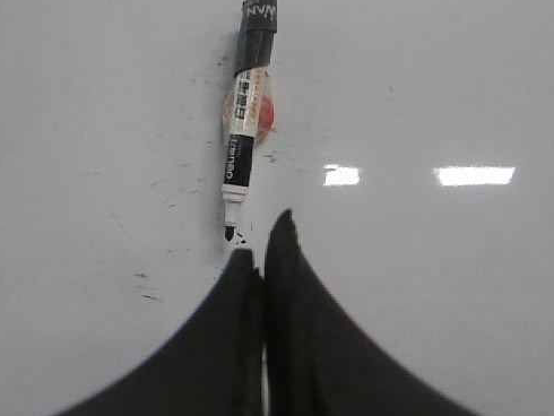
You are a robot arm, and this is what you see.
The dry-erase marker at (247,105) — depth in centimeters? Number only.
30.2
